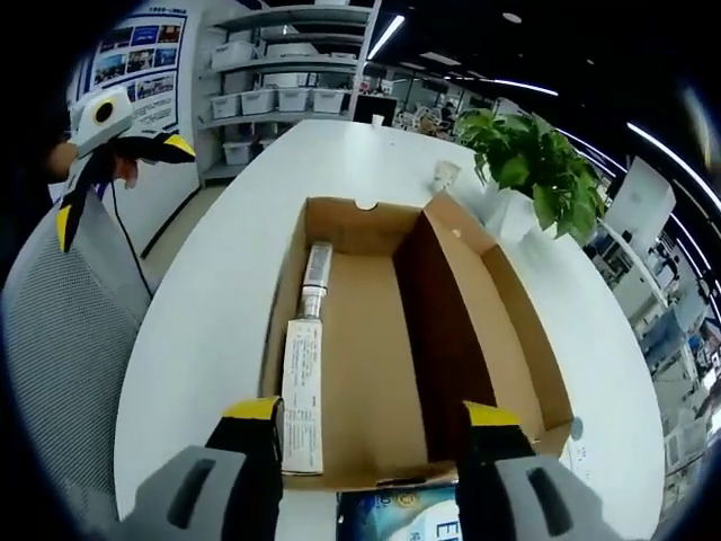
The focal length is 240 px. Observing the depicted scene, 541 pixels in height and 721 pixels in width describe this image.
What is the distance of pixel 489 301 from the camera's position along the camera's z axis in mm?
264

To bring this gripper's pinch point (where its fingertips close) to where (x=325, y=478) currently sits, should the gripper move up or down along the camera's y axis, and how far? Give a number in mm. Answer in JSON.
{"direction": "down", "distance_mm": 59}

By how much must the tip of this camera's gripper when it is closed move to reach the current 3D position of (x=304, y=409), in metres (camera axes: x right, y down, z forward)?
(-0.055, 0.023, 0.012)

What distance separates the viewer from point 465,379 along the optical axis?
0.177 metres

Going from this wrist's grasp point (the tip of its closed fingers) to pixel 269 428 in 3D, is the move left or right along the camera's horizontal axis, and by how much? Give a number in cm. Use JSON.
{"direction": "left", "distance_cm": 5.1}

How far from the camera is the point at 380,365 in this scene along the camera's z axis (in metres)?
0.239

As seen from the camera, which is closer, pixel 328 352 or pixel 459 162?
pixel 328 352

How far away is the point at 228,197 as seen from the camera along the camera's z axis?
40.5cm

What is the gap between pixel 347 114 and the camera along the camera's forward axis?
164.2 centimetres

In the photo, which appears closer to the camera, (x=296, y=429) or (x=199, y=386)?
(x=296, y=429)

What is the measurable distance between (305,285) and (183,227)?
1.939m

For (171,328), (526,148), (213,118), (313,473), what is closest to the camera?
(313,473)

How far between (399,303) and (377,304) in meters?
0.028

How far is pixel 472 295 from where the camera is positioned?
219 millimetres

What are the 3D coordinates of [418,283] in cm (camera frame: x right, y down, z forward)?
(5.8, -1.1, 28.7)

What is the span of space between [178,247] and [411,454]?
6.177ft

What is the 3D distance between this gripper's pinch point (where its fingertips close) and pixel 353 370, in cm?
10.9

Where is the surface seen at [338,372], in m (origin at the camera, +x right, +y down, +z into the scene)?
(-0.032, 0.080, 0.225)

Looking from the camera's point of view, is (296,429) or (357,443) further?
(357,443)

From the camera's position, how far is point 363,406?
0.207m

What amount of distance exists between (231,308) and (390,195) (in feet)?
1.346

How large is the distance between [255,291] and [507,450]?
0.291m

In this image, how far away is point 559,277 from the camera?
17.72 inches

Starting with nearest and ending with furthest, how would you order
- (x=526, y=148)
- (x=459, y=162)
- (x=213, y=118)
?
1. (x=526, y=148)
2. (x=459, y=162)
3. (x=213, y=118)

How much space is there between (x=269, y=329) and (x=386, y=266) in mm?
183

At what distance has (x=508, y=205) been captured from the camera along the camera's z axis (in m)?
0.428

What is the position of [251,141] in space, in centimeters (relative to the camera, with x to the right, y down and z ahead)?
(-118.3, -149.8, 179.0)
